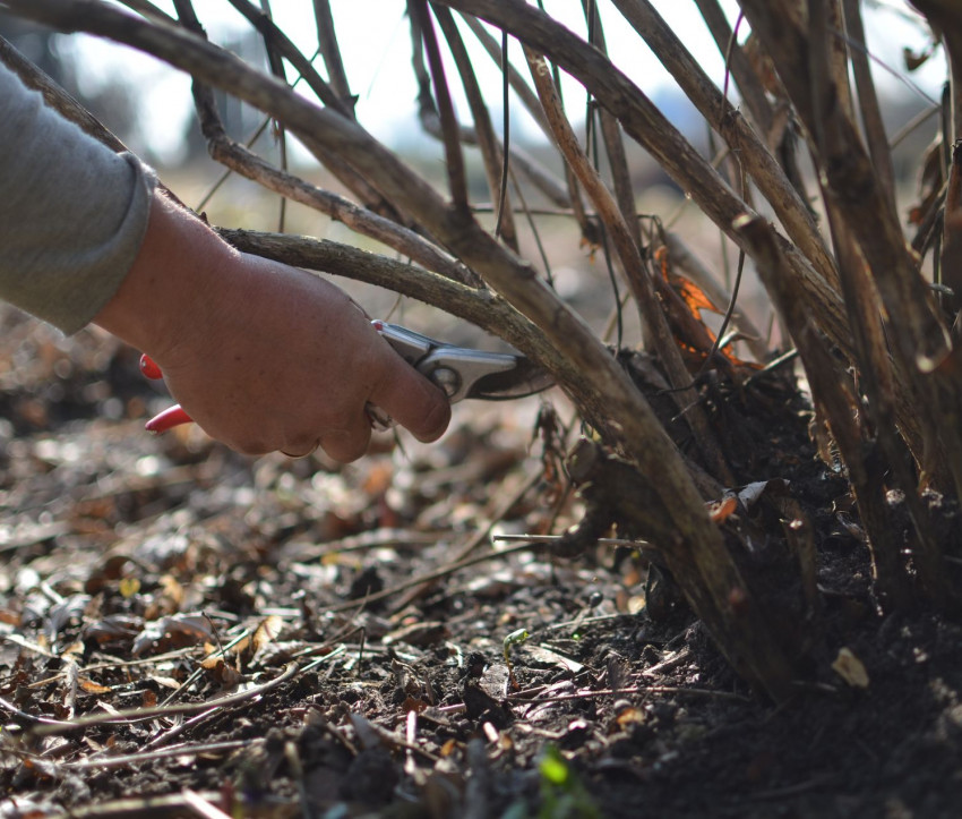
Measured from the camera, the pruning shears is 64.6 centimeters away.
From the lens, the spot at pixel [844, 673] is about 50.8 centimeters away.
In camera coordinates, the spot at pixel [312, 309] has a depth of 58.9 centimeters.
In this image, the depth of the spot at pixel [273, 356] is roughly 59.2 centimeters.
The depth of the spot at pixel [275, 352] is 59.2 centimeters.
